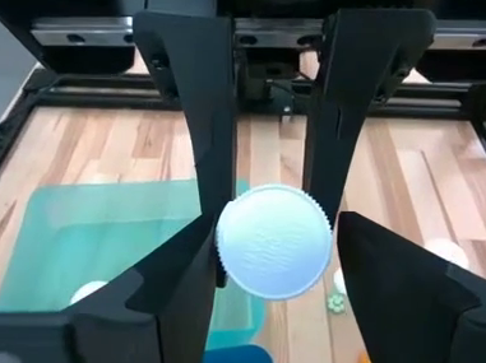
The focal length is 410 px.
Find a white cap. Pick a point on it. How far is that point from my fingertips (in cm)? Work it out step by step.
Where the fingertips would meet: at (275, 231), depth: about 11.0 cm
White cap: at (274, 232), depth: about 9.6 cm
Forward = object depth - fingertip depth = 9.6 - 11.0 = -1.4 cm
Right of the fingertips: about -0.1 cm
Down from the fingertips: about -0.2 cm
Distance = sqrt(forward^2 + right^2 + down^2) = sqrt((-1.4)^2 + (-0.1)^2 + (-0.2)^2) = 1.4 cm
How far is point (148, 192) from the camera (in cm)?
53.6
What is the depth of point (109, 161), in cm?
60.9
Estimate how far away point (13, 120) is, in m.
0.651
